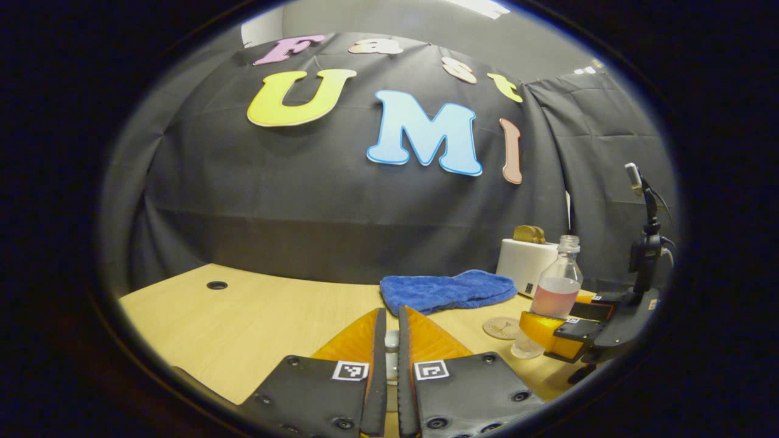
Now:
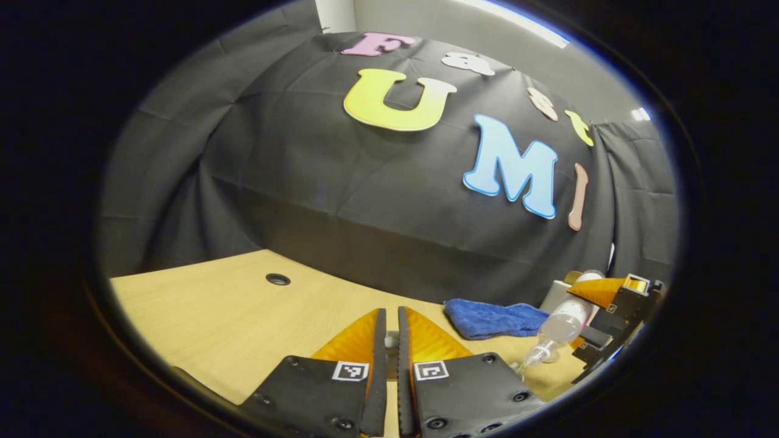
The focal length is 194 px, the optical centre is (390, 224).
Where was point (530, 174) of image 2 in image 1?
[443, 136]
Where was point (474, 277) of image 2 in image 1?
[405, 250]
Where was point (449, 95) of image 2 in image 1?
[348, 79]
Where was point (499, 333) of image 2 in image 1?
[440, 307]
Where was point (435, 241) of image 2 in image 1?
[350, 221]
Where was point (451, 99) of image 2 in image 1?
[352, 83]
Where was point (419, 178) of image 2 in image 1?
[320, 164]
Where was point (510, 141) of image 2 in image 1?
[417, 108]
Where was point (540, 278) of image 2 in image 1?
[488, 239]
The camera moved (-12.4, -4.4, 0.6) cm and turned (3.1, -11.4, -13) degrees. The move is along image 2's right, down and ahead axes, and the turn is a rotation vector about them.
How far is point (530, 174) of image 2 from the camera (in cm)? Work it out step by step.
Match in image 1: (443, 136)
Lens distortion: too large to triangulate
Depth ≈ 50.6 cm
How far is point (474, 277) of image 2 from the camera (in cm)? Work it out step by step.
Match in image 1: (405, 250)
Lens distortion: too large to triangulate
Depth ≈ 51.8 cm
